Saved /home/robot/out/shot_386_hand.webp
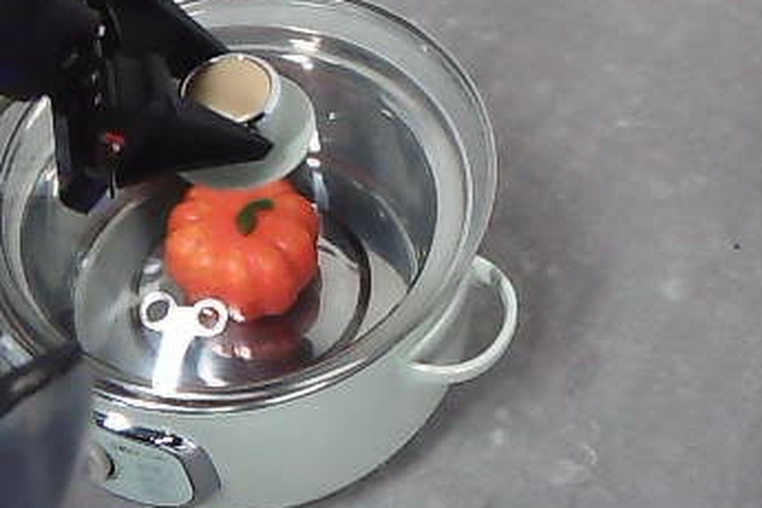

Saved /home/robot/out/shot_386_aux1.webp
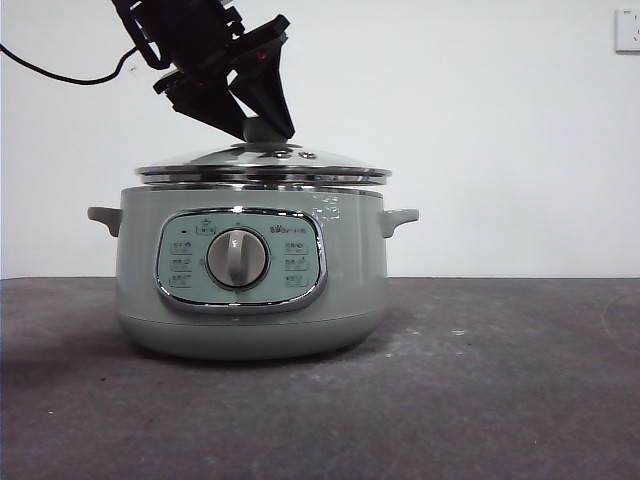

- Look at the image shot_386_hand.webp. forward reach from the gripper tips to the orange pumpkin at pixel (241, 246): 34 cm
